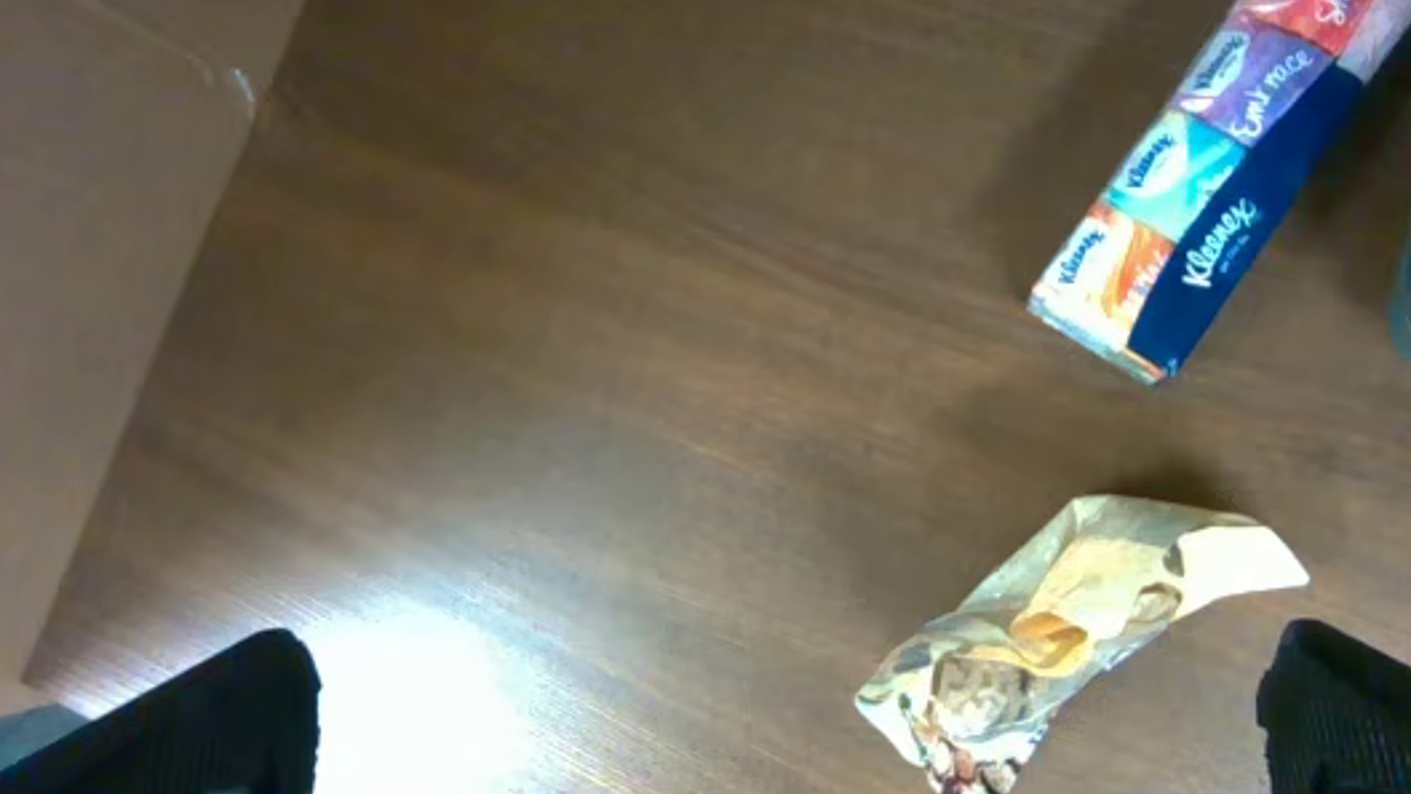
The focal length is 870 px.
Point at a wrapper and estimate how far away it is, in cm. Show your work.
Location: (1134, 560)
Opposite edges: (913, 760), (1223, 514)
Span in pixels = √((1223 - 913)² + (760 - 514)²) = 396 px
Real span ≈ 17.1 cm
Depth = focal length · real span / span in pixels = 870 · 17.1 / 396 = 37.6 cm
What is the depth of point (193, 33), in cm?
50.7
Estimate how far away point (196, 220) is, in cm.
54.2
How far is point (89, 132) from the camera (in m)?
0.474
